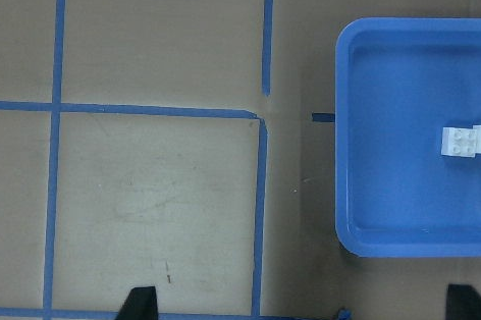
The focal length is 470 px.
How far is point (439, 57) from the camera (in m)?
0.559
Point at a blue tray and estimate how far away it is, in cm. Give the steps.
Position in the image: (413, 77)
Edge pixels: (461, 19), (463, 255)
Apparent size = sqrt((463 - 461)^2 + (255 - 19)^2) = 236 px
Physical size: about 26.3 cm
Distance from the camera = focal length * physical size / apparent size = 470 * 26.3 / 236 = 52.4 cm
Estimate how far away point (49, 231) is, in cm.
54.8
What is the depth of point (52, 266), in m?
0.548
